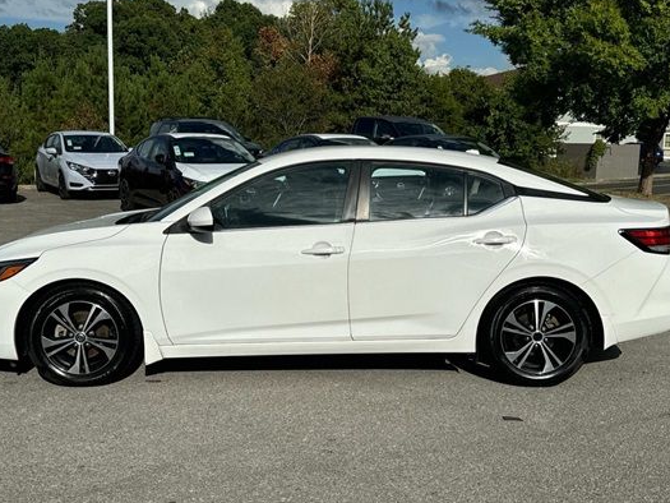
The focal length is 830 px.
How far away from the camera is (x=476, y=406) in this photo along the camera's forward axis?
5044mm

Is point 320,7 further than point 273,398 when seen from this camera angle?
Yes

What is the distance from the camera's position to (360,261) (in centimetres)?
522

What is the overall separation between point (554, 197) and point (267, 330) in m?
2.09

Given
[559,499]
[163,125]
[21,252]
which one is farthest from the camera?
[163,125]

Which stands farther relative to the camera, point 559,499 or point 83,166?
point 83,166

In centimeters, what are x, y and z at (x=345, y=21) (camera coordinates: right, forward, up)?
(67, 5439, 1512)

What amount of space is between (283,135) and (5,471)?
28.5 meters

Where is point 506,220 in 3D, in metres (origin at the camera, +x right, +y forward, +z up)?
(1.11, 5.38, 0.20)

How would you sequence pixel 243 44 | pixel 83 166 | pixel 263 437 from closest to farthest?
pixel 263 437, pixel 83 166, pixel 243 44

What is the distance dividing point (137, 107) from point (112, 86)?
10.0ft

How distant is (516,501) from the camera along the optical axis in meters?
3.74

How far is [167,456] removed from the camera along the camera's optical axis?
4.25 meters

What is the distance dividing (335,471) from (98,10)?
260 feet

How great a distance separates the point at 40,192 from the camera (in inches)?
847

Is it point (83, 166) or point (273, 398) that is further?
point (83, 166)

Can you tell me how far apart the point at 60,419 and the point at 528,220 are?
315 centimetres

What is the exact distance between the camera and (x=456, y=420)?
4.79 meters

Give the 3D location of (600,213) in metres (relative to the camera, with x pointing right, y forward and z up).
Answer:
(1.76, 5.48, 0.25)

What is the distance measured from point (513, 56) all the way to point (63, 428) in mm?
18925

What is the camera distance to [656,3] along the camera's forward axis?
18036mm

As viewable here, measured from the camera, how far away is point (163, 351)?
209 inches

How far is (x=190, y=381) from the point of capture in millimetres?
5510
